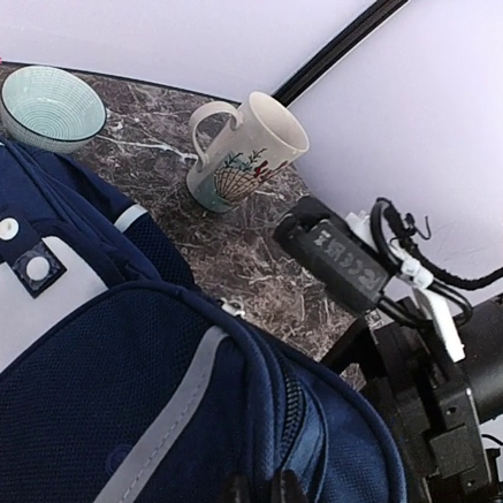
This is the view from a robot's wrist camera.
Which way should someone move the bowl @ [51, 112] so it appears centred left-to-right in the photo, with the camera unchanged?
Answer: Right.
Pretend the robot grabs the bowl @ [51, 112] and brings it to the mug. Does the gripper carry it left or right in the frame?
Answer: Right.
Does the mug span more than 0.08 m in width? Reply YES or NO.
Answer: YES.
